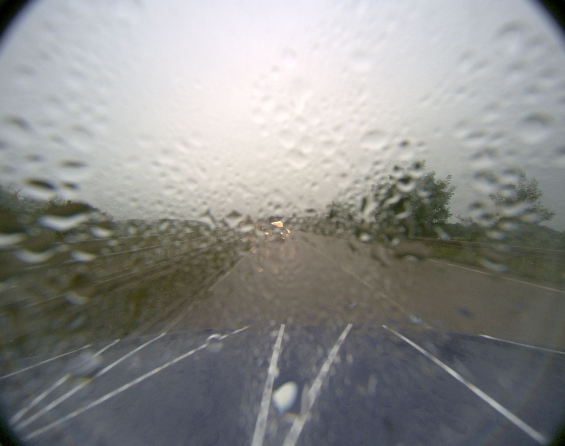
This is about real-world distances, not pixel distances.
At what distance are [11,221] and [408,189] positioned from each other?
3832cm

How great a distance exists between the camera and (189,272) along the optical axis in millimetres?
5988

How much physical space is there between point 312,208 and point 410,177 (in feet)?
102

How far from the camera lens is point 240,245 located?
1307 cm

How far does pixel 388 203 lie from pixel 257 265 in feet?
44.0

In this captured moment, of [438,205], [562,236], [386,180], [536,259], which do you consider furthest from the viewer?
[386,180]

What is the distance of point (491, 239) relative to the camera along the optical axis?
36.9 ft

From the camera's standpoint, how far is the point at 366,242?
14.4 metres

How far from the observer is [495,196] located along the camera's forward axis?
10999 mm

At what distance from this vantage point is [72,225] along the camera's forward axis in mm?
24406

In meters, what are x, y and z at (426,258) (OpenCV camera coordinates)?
(6.28, 1.45, 8.69)

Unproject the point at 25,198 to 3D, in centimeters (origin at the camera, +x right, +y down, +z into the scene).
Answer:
(-2763, -282, 2120)

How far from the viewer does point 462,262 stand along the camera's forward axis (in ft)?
23.3

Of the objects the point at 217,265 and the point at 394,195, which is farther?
the point at 394,195

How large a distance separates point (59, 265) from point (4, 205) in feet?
85.0

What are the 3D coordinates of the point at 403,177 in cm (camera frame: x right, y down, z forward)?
(905, -358, 1496)

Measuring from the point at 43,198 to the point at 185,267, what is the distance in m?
30.3

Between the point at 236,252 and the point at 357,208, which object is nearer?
the point at 236,252

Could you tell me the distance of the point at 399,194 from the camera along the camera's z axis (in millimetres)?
14858

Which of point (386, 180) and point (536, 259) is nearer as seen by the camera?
point (536, 259)

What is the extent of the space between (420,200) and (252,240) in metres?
14.0

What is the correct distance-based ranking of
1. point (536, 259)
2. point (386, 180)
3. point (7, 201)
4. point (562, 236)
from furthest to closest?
point (7, 201) > point (386, 180) > point (562, 236) > point (536, 259)

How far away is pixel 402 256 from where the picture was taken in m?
9.58
